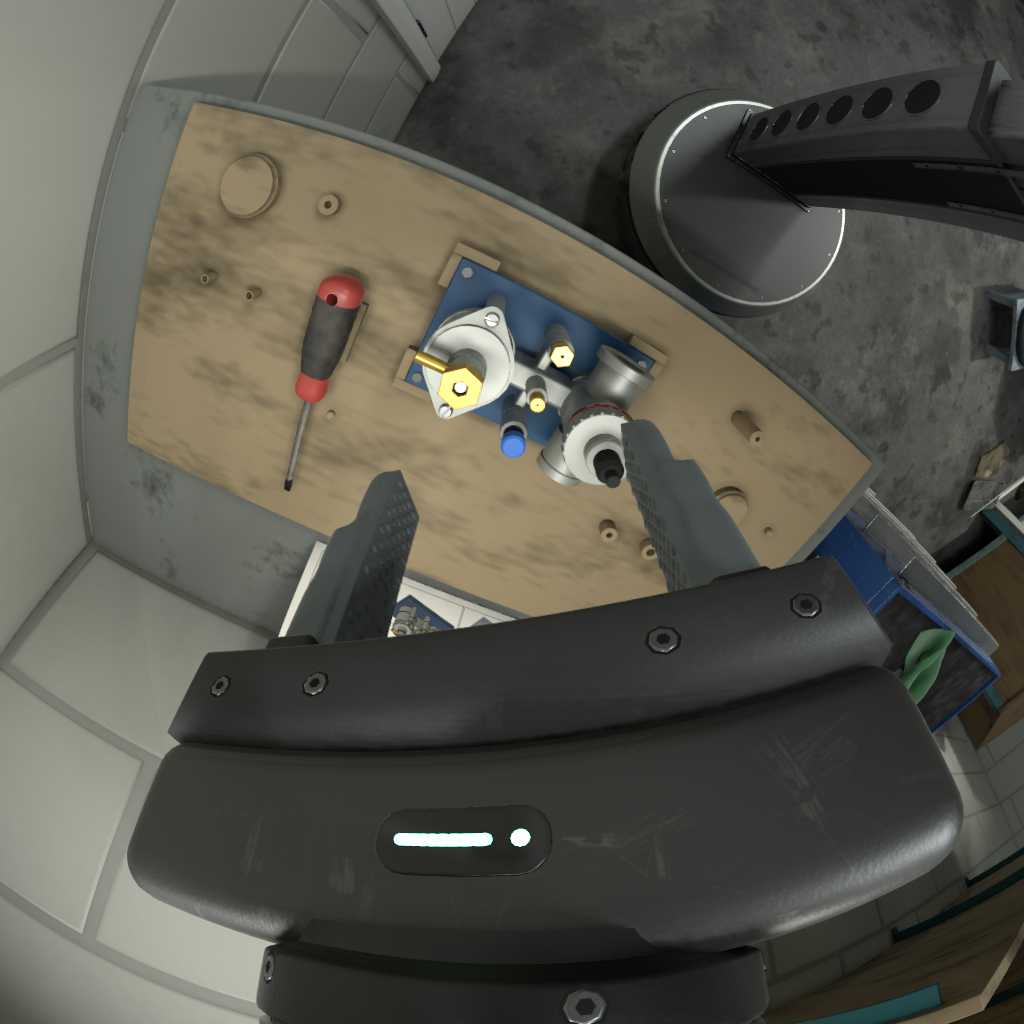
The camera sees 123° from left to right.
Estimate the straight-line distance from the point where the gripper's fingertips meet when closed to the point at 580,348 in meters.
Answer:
0.21

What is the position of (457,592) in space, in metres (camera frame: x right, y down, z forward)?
(-0.059, 0.086, 0.505)

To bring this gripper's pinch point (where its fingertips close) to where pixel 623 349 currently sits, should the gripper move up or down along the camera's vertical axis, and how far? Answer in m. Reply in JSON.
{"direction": "up", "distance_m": 0.107}

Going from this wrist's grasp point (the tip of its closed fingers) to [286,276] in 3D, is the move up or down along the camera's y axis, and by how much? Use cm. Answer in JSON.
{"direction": "up", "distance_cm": 16.8}

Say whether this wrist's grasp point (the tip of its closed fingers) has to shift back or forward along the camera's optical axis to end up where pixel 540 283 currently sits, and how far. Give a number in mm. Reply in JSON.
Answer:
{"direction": "forward", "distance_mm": 164}

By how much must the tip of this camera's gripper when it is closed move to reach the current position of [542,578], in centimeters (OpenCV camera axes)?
(3.0, 8.0, 32.4)

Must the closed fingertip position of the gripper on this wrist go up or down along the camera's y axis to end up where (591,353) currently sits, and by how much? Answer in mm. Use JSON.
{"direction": "up", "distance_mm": 104}

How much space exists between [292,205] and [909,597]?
2.399 ft

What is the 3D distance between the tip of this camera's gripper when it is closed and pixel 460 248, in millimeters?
223

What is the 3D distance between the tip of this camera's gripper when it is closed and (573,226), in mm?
249

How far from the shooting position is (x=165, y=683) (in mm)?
426

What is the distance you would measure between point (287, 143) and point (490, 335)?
22.4 centimetres

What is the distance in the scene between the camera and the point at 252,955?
260mm

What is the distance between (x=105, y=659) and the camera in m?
0.40

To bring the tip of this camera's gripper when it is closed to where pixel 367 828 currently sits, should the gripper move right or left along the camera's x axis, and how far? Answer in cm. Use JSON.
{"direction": "left", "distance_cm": 1.7}

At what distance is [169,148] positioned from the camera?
24.0cm

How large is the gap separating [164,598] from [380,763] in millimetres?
632

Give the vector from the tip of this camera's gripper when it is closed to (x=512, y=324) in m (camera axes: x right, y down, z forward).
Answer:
(0.000, -0.121, 0.171)

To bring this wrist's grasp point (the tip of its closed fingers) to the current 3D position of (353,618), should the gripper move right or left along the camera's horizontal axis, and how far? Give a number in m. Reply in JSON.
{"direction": "left", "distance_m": 0.036}

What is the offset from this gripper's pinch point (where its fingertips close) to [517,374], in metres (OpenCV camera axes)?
(0.003, -0.080, 0.160)
